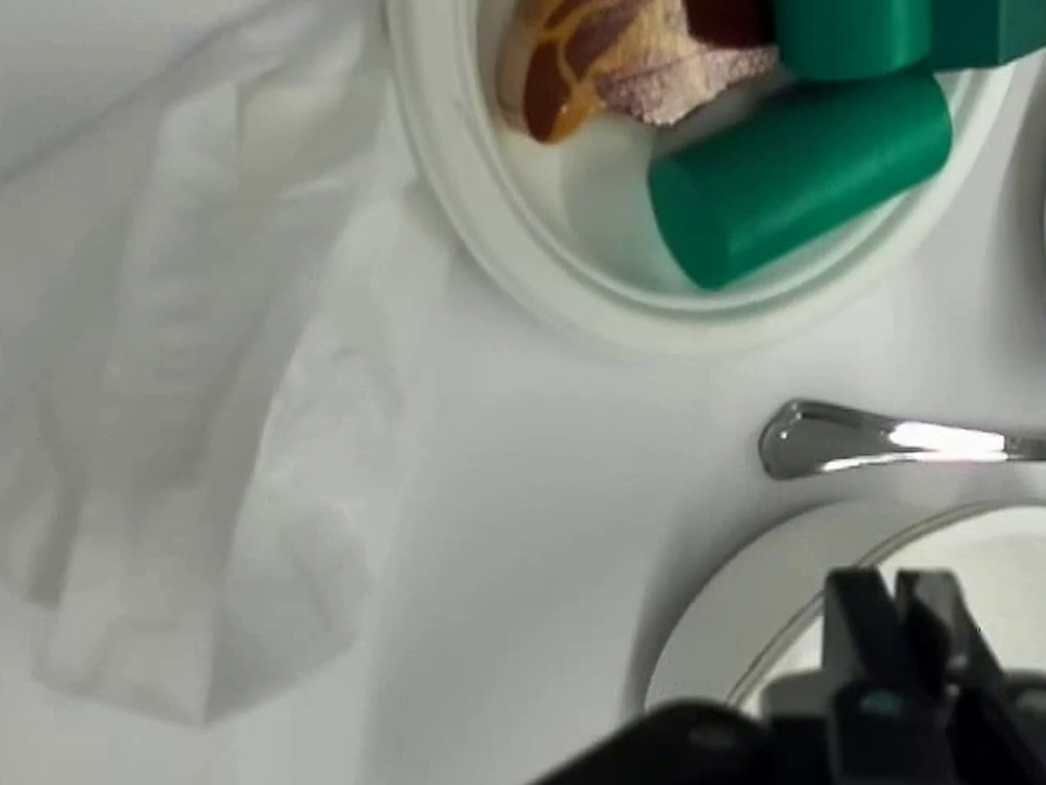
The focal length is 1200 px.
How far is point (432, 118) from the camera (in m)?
0.214
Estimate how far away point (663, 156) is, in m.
0.253
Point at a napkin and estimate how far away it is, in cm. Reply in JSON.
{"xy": [136, 374], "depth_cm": 18.8}
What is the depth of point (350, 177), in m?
0.215
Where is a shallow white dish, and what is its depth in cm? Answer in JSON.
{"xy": [551, 218], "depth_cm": 25.0}
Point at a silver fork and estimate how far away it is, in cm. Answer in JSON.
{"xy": [822, 440], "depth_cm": 32.8}
